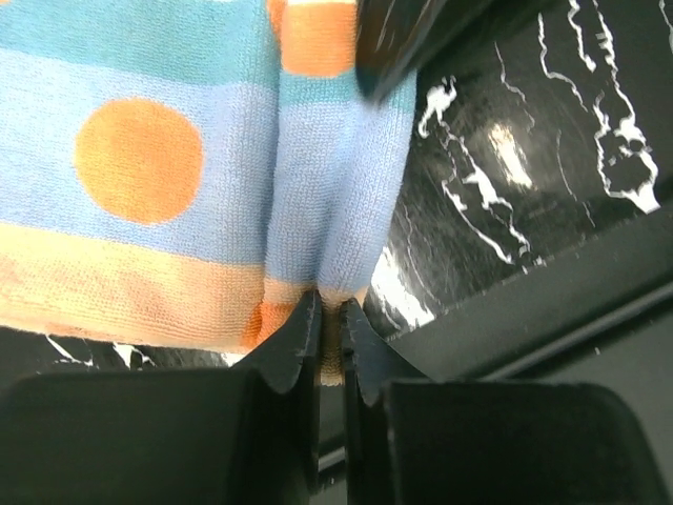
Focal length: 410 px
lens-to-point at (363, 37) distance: 12.5 cm
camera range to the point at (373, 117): 13.6 cm
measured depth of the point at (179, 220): 14.5 cm
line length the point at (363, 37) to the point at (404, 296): 9.6 cm
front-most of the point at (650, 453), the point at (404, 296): The point at (650, 453)
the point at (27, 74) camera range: 14.1 cm
